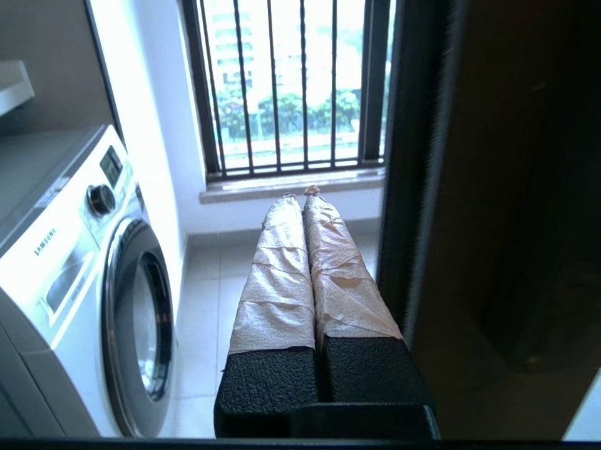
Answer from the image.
I'm checking: the white front-loading washing machine at <71, 269> further than 30 cm from the camera? Reply YES or NO. YES.
I'm checking: the point at <126, 215> further than 200 cm from the camera? Reply YES or NO. NO.
I'm checking: the point at <340, 59> further than 300 cm from the camera? Reply YES or NO. NO.
I'm checking: the point at <43, 308> further than 32 cm from the camera? Reply YES or NO. YES.
I'm checking: the point at <223, 19> further than 90 cm from the camera? Reply YES or NO. YES.
I'm checking: the point at <178, 146> further than 80 cm from the camera? Reply YES or NO. YES.
Need to know the nearer one: the point at <205, 214> or the point at <185, 424>. The point at <185, 424> is in front.
Tell me the distance between the white front-loading washing machine at <71, 269> and the point at <205, 214>. (Unit: centimeters) I get 137 cm.
